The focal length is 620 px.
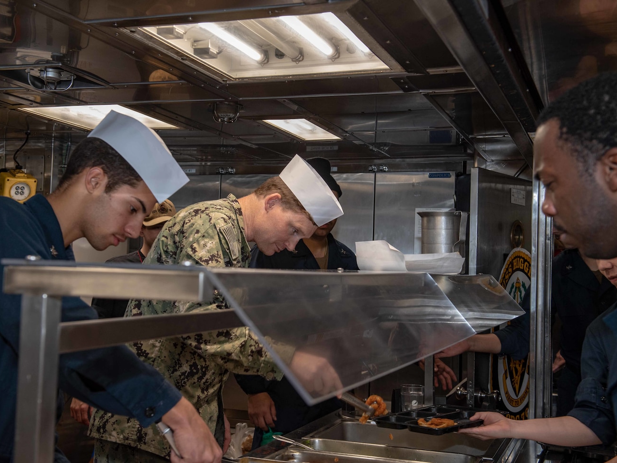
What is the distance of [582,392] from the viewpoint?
1.87 meters

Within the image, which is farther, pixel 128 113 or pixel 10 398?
pixel 128 113

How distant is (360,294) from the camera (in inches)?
56.2

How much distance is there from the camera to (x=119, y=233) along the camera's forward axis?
4.39ft

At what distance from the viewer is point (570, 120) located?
901 mm

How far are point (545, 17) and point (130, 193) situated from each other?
116 centimetres

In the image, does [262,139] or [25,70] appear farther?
[262,139]

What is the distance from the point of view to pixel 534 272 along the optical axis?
95.1 inches

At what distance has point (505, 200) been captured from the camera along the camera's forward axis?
3.26m

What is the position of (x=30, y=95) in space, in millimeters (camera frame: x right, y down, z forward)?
(-1338, -652, 2952)

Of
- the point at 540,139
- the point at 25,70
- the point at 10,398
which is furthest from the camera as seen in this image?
the point at 25,70

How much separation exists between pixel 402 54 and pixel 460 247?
113cm

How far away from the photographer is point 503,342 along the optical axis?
2.86 meters

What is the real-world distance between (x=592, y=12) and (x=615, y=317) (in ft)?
2.99

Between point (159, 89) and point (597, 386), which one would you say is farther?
point (159, 89)

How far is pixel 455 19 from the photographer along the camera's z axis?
1349 mm

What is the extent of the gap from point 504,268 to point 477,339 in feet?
1.94

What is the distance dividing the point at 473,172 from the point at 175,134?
1.93 metres

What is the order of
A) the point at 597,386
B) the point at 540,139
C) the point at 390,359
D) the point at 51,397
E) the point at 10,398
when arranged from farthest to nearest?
1. the point at 597,386
2. the point at 390,359
3. the point at 10,398
4. the point at 540,139
5. the point at 51,397

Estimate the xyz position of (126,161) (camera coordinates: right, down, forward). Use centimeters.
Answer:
(-38, -15, 130)

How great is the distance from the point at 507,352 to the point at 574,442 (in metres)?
1.08

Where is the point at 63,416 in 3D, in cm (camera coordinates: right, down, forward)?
(-168, 126, 421)

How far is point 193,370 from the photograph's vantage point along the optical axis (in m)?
1.80
